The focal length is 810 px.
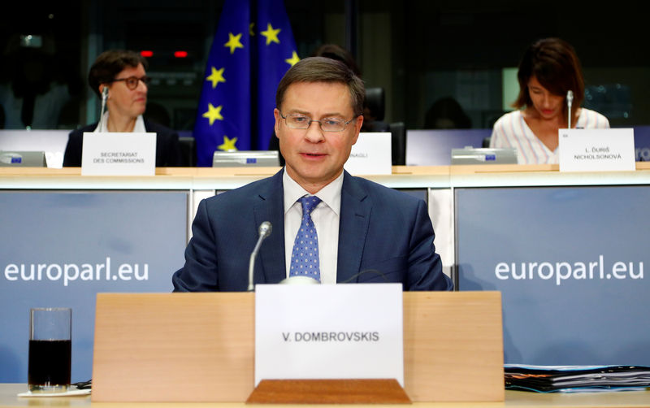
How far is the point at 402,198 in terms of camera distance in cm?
238

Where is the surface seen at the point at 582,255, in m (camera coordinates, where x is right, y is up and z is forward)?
(0.97, -0.19, 3.06)

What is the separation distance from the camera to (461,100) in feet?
22.5

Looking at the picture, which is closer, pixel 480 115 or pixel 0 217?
pixel 0 217

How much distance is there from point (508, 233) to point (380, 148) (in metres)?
0.61

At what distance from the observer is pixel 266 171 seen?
3.29 meters

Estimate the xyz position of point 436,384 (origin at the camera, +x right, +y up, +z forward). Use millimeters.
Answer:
(213, -344, 1547)

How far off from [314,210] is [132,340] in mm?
867

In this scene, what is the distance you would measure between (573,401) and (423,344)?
307 mm

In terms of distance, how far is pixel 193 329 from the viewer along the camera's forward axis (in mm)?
1557

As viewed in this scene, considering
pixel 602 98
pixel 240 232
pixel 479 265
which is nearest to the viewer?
pixel 240 232

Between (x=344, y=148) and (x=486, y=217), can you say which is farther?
(x=486, y=217)

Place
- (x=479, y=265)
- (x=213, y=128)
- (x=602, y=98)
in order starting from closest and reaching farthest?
1. (x=479, y=265)
2. (x=213, y=128)
3. (x=602, y=98)

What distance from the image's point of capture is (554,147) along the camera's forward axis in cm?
393

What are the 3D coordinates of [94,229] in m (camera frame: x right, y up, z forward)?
(-0.89, -0.10, 3.15)

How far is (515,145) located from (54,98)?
4.26 metres

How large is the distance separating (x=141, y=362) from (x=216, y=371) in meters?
0.15

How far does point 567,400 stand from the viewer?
1.59 m

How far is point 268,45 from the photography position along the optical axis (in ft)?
17.5

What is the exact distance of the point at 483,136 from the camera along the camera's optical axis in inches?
246

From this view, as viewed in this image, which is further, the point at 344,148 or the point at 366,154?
the point at 366,154

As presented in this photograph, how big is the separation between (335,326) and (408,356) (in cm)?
16

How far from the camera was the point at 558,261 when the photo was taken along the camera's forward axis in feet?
10.1
